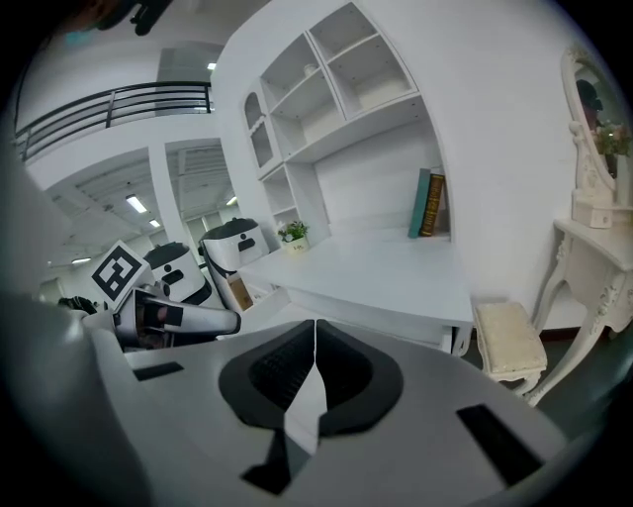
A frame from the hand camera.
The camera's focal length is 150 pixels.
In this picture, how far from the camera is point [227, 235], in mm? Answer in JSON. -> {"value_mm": 1130}
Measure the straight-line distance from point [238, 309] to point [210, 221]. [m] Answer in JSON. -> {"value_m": 5.548}
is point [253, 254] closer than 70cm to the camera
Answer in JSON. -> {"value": false}
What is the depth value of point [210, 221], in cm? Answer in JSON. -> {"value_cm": 512.5}
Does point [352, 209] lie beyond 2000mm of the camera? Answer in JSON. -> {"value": false}
